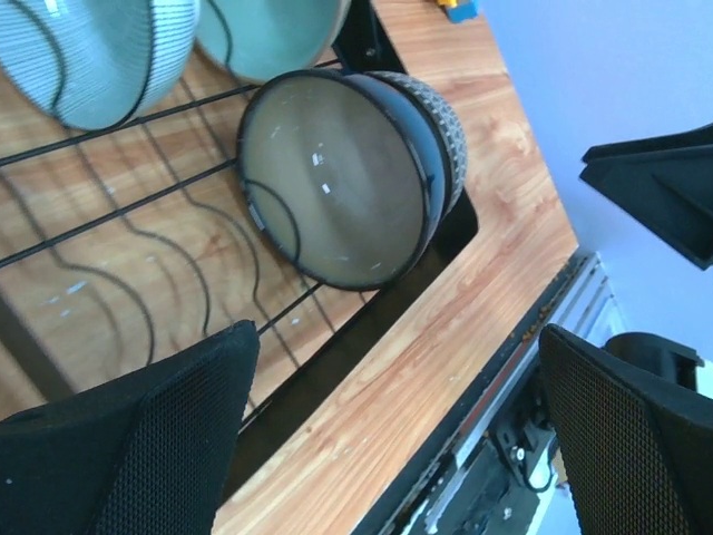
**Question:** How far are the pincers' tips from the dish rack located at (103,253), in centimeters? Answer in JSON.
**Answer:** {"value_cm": 17.7}

